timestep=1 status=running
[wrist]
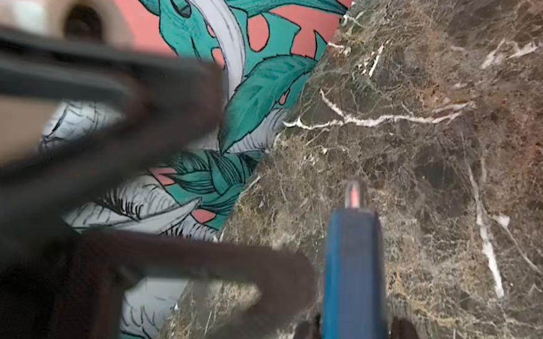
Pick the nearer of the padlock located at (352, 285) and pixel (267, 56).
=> The padlock located at (352, 285)
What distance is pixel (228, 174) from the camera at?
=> 60.4 centimetres
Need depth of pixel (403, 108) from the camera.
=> 35.6 centimetres
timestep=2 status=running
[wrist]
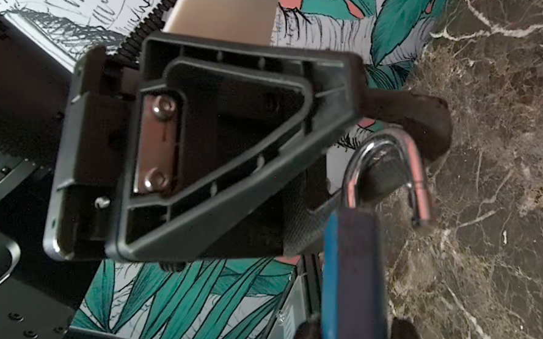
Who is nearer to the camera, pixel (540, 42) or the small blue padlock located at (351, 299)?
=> The small blue padlock located at (351, 299)
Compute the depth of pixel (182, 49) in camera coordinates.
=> 12.8 centimetres
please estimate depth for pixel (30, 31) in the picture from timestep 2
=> 55.1 centimetres
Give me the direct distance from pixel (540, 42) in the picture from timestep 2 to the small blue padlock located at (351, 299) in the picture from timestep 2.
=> 33.3 centimetres
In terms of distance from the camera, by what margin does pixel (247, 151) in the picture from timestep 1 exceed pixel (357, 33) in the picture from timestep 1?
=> 11.9 centimetres
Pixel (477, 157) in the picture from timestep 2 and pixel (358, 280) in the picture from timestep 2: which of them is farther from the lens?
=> Pixel (477, 157) in the picture from timestep 2
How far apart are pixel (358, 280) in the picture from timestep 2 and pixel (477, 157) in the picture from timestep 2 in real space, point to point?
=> 31.8 centimetres
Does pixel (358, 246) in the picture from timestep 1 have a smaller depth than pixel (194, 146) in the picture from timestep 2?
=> Yes
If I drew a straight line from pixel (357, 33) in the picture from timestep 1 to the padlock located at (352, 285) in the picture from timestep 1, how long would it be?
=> 44.9 centimetres
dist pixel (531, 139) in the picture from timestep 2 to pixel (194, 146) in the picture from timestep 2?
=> 27.7 centimetres
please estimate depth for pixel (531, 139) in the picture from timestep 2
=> 29.2 centimetres
